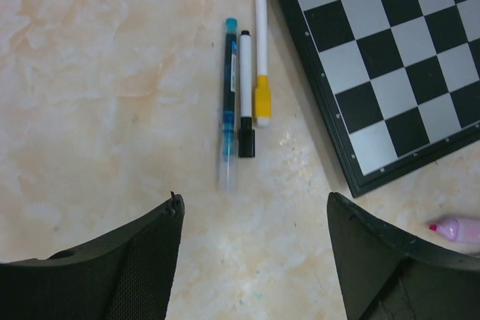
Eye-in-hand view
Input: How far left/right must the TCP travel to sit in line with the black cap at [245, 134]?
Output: Left 0.4in
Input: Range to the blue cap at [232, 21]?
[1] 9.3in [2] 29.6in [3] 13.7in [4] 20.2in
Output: 1
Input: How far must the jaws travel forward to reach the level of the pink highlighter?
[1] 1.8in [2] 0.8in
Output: 1
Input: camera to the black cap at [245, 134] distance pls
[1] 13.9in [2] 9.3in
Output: 2
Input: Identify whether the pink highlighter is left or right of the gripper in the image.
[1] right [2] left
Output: 1
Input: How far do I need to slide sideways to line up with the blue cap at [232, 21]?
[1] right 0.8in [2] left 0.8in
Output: 2
